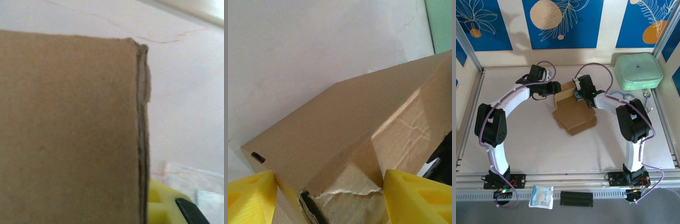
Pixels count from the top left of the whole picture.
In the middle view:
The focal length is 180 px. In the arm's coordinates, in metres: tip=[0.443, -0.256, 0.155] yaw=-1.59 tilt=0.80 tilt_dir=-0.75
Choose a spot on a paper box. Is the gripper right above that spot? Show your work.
Paper box: at (364, 126)
Where the gripper would land: (330, 180)
Error right in the image ≈ 0.015 m
Error up in the image ≈ 0.027 m
Image right, in the arm's axes = (cos(yaw), sin(yaw)) = (cos(-1.59), sin(-1.59)) = (-0.019, -1.000)
Image up, in the arm's axes = (-sin(yaw), cos(yaw)) = (1.000, -0.019)
Move = error right × image right + error up × image up = 0.015 × (-0.019, -1.000) + 0.027 × (1.000, -0.019) = (0.027, -0.016) m
New position = tip + move = (0.443, -0.256) + (0.027, -0.016) = (0.470, -0.272) m
Length of the move = √(0.027² + (-0.016)²) = 0.031 m
Lined up (within 0.02 m)? 0.031 ≥ 0.02, so no
